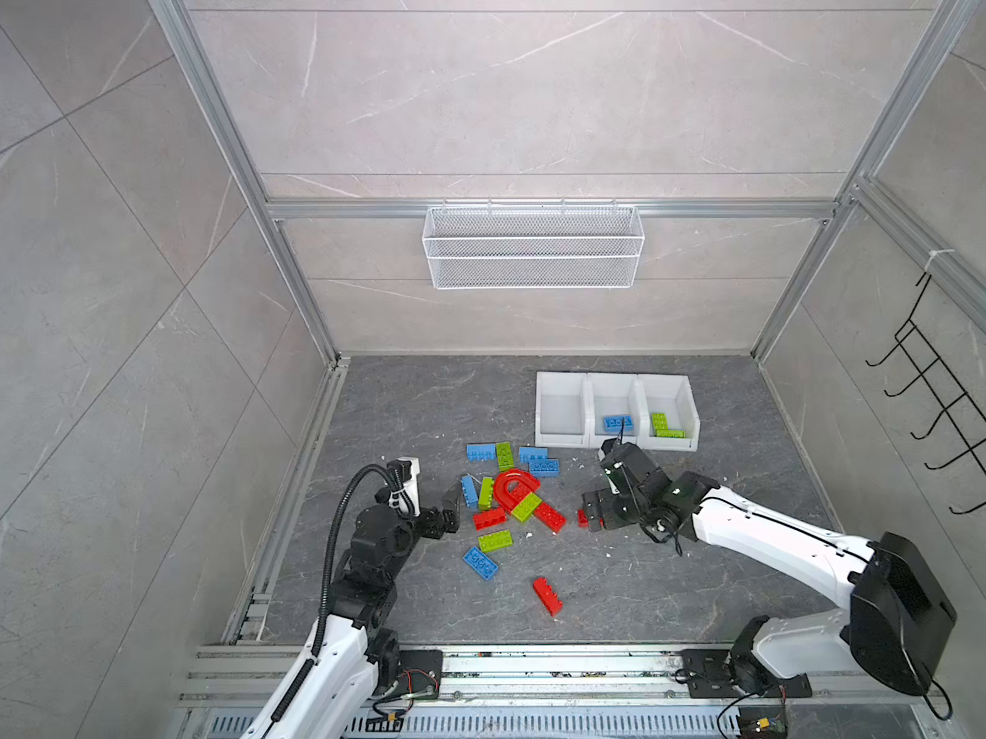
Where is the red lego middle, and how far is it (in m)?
(554, 520), 0.915 m
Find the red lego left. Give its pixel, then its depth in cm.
(493, 516), 91.9 cm
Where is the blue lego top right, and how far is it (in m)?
(541, 468), 0.987 m
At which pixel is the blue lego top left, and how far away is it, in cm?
(477, 451), 100.6 cm
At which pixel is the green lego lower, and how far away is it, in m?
(505, 536), 0.899 m
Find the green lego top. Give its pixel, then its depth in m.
(504, 450), 1.017 m
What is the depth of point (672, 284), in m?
1.103
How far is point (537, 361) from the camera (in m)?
1.225
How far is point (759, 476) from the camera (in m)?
0.998
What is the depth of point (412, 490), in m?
0.717
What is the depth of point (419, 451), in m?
1.040
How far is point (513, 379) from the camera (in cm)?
118.2
